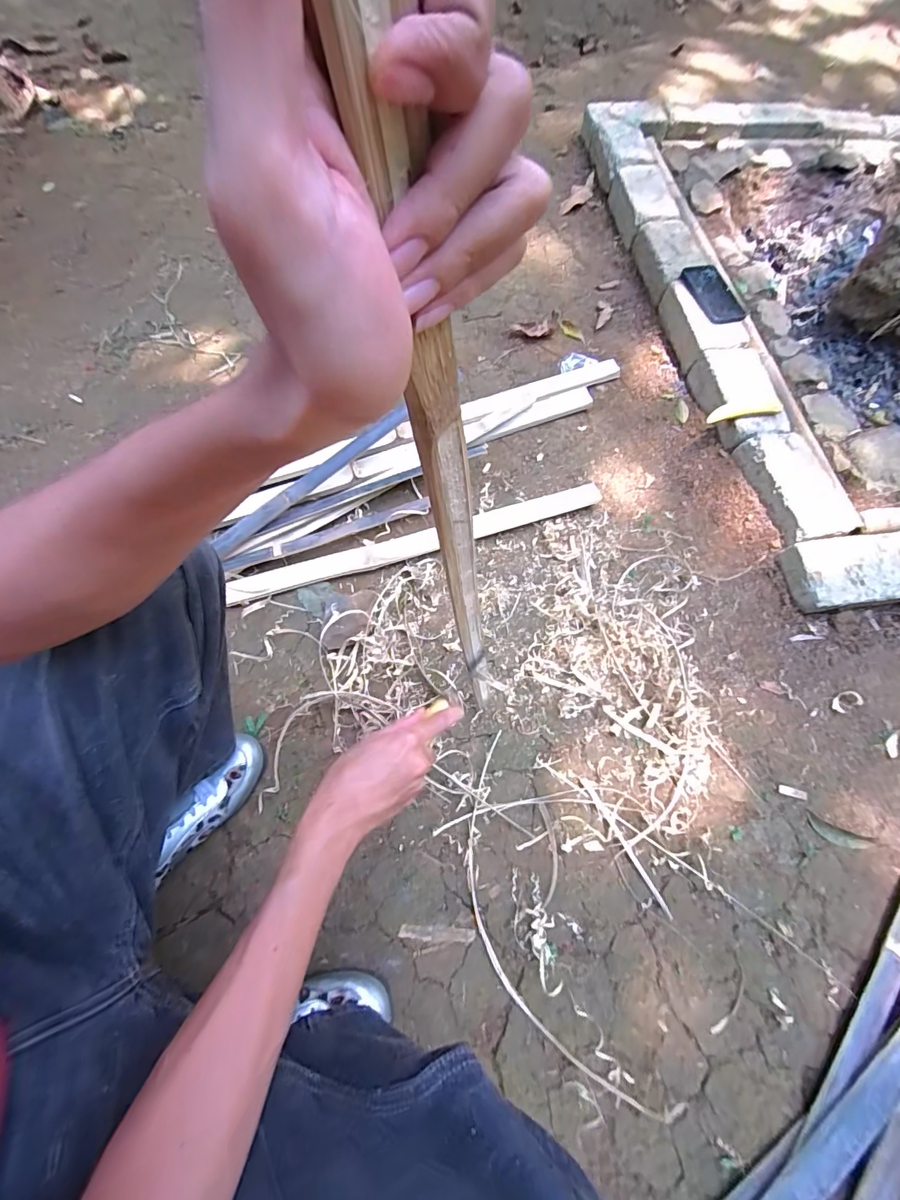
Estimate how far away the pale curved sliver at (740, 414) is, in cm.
82.2
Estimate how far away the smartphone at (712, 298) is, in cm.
95.6
